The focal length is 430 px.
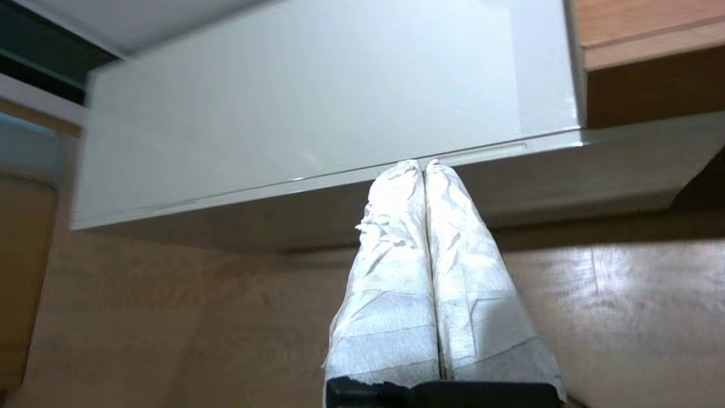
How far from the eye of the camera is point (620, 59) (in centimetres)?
34.6

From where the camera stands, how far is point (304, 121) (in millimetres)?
705

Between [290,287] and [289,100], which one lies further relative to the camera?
[290,287]

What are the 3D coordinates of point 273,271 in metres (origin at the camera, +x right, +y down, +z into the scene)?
(-0.287, 0.221, 1.428)

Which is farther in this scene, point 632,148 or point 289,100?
point 289,100

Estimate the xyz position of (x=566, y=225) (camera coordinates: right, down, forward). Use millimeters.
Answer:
(500, 52, 1024)

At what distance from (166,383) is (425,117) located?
142.5 centimetres

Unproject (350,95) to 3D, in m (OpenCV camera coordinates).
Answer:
(-0.016, -0.168, 0.671)

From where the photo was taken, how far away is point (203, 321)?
1.521 meters

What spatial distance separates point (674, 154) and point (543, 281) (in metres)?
0.561

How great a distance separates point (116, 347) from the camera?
172.4cm

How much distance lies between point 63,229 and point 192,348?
40.98 inches

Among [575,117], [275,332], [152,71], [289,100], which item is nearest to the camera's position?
[575,117]

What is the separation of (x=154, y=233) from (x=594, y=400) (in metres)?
1.031

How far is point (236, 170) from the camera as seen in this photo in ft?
2.478

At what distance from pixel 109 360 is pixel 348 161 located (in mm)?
1593

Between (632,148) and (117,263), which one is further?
(117,263)

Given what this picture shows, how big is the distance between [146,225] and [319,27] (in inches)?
20.85

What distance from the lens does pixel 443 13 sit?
62.5cm

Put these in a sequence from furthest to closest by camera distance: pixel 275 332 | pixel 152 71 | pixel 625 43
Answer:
pixel 275 332
pixel 152 71
pixel 625 43

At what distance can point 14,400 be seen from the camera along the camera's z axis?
197.6cm

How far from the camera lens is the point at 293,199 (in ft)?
2.369

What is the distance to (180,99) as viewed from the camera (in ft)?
2.888
